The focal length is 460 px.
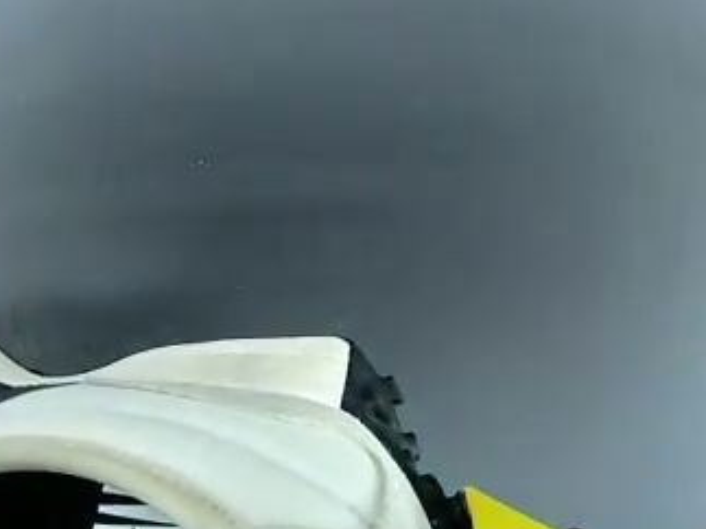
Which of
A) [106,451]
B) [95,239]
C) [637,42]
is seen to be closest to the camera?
[106,451]

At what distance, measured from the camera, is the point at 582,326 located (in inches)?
9.95

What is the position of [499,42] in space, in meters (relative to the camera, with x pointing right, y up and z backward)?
(0.083, 0.138, -0.248)

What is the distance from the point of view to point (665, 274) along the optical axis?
257 millimetres

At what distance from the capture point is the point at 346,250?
0.243 meters

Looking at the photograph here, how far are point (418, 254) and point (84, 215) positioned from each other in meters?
0.193

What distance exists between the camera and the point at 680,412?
25.9cm

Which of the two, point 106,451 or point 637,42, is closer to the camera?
point 106,451

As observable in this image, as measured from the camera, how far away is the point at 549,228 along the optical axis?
25.1 cm

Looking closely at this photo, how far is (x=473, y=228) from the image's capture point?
0.248 meters

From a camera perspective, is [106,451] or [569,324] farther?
[569,324]

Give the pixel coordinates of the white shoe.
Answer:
[276,503]

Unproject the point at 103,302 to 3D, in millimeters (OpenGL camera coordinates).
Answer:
(-142, -18, -234)

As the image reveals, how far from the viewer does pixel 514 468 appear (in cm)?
25.0

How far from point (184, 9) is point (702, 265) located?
1.253ft

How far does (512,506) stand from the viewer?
251mm

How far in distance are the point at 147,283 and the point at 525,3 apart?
282 millimetres

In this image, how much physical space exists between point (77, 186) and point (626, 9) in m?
0.377
